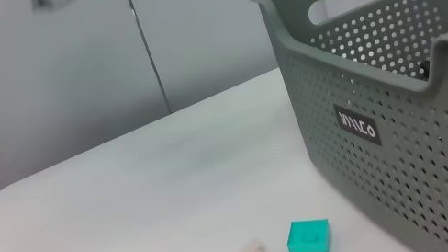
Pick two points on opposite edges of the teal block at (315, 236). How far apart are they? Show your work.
Physical size ≈ 3.5 cm
Edge pixels: (289, 238), (330, 236)
Size in the image = √((330 − 289)² + (238 − 236)²) = 41 px
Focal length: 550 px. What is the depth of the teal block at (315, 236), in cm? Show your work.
Depth = focal length × physical size ÷ size in the image = 550 × 3.5 ÷ 41 = 47.0 cm
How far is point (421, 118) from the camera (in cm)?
34.8
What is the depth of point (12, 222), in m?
0.734
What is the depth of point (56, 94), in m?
0.931
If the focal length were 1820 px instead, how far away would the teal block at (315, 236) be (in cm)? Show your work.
Depth = focal length × physical size ÷ size in the image = 1820 × 3.5 ÷ 41 = 155.4 cm
